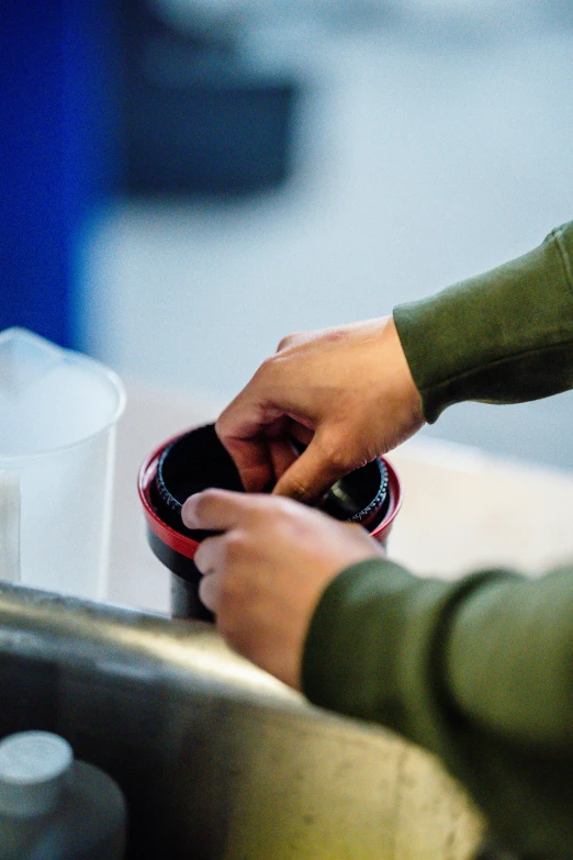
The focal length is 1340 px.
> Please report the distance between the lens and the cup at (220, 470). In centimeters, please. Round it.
68
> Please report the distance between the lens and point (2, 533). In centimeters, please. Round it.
61
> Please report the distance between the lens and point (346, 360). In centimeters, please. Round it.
65
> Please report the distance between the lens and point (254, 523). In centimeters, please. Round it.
53
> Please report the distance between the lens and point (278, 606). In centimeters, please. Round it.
50
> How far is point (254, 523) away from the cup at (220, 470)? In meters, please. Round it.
0.15
